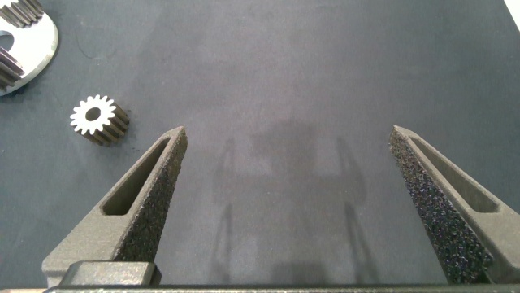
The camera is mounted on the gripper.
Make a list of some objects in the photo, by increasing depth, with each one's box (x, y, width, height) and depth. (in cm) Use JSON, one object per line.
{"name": "small metal gear", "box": [70, 94, 59, 52], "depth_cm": 23.5}
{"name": "round silver metal plate", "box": [0, 14, 58, 82], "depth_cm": 30.3}

